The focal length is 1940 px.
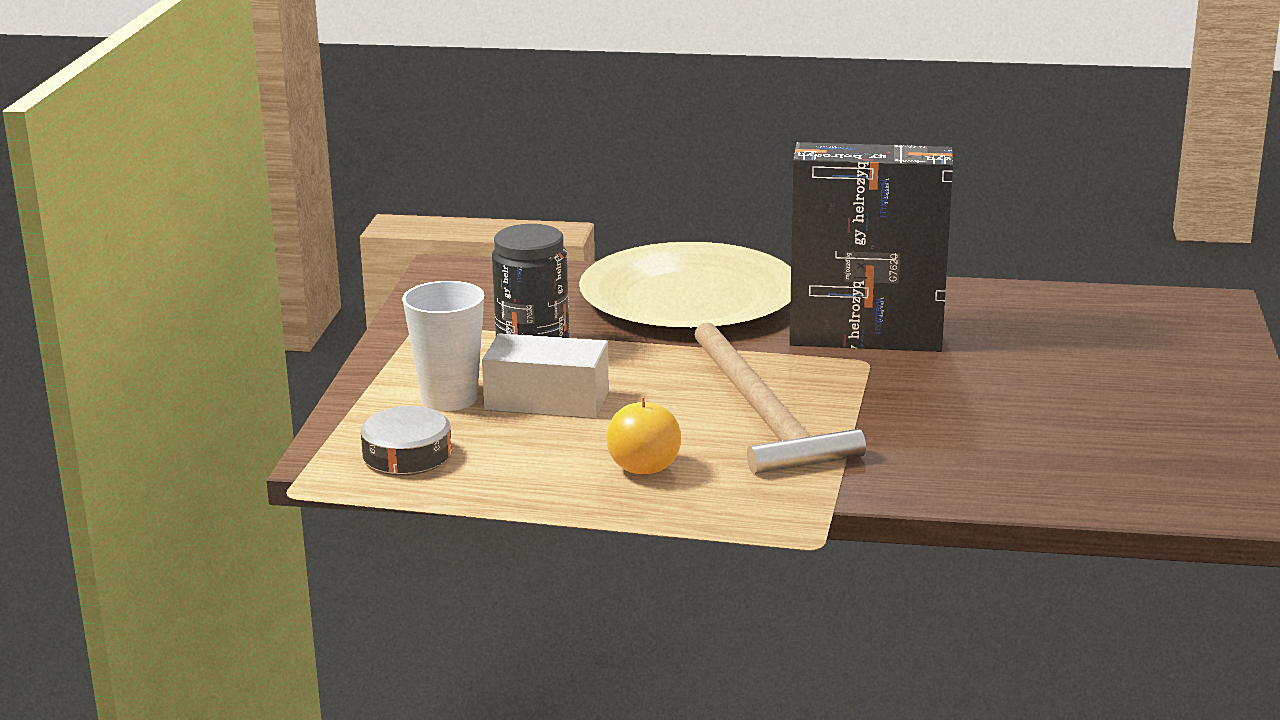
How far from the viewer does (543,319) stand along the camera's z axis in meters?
2.011

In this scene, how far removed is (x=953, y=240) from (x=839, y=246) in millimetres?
2908

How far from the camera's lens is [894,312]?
6.707 feet

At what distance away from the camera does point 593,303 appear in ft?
7.006

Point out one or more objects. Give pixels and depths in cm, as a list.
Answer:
- plate (688, 284): 222.3 cm
- block (546, 375): 191.1 cm

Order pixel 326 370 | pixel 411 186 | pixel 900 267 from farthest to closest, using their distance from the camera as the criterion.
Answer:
pixel 411 186 > pixel 326 370 > pixel 900 267

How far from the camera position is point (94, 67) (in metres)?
1.823

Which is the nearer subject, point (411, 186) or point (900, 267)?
point (900, 267)

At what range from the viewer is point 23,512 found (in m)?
3.660

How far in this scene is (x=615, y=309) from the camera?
2135 millimetres

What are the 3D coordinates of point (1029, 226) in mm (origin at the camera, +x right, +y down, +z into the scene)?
(994, -341, 4946)

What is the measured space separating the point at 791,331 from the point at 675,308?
0.155 meters

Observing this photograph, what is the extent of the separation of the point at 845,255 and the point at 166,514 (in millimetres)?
769

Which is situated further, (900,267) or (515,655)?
(515,655)

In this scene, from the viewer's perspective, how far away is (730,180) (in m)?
5.287

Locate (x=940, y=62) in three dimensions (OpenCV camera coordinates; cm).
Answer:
(97.5, -96.5, 628.5)

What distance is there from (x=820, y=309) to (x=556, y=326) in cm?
28.1

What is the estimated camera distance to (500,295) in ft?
6.601
